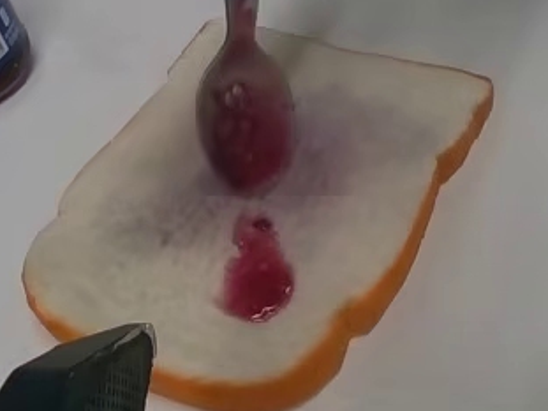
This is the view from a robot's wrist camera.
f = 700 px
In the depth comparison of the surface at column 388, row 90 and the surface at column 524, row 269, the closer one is the surface at column 524, row 269.
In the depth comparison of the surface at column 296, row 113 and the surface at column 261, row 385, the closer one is the surface at column 261, row 385.
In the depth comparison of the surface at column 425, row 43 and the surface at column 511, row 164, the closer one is the surface at column 511, row 164.
